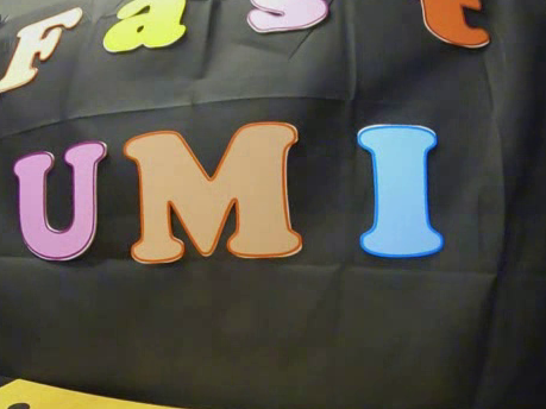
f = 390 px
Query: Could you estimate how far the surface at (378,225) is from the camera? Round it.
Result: 73 cm
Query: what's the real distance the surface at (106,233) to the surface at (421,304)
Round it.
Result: 68 cm
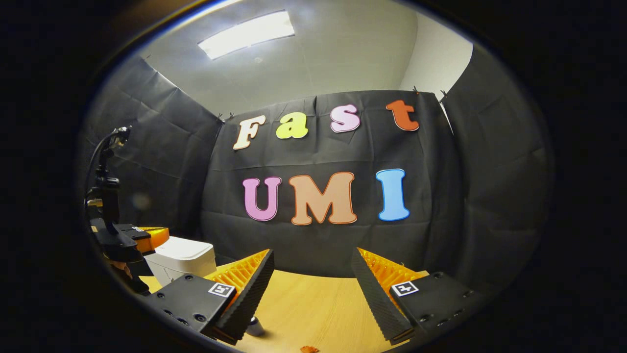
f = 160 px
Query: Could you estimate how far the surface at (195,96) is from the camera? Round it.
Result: 165 cm
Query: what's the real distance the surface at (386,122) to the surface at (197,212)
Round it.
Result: 166 cm
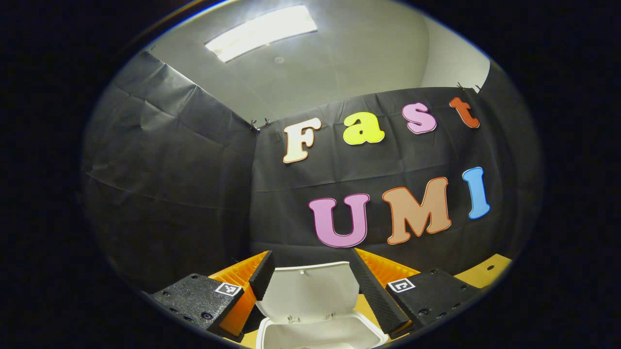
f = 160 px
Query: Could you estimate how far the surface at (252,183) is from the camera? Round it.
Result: 97 cm
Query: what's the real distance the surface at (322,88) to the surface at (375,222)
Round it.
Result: 205 cm
